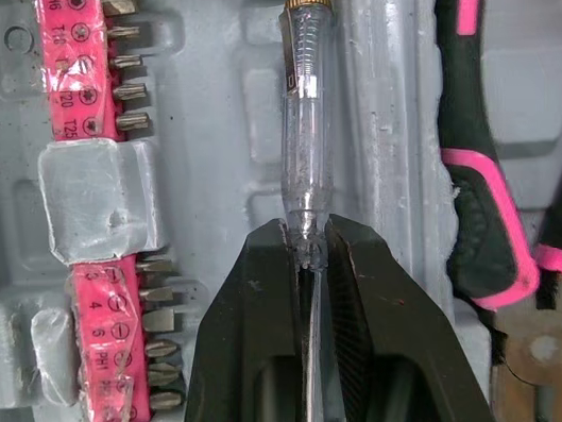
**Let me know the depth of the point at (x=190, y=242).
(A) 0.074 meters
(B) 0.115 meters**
B

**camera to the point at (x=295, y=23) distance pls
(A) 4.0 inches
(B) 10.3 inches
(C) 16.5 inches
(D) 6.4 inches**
A

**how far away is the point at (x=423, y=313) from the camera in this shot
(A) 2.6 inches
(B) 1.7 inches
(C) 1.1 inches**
A

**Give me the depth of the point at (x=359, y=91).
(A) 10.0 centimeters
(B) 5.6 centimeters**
A

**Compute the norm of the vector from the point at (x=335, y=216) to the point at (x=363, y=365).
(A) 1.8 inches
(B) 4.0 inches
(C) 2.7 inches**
A

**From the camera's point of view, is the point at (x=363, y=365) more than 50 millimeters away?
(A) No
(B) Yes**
B

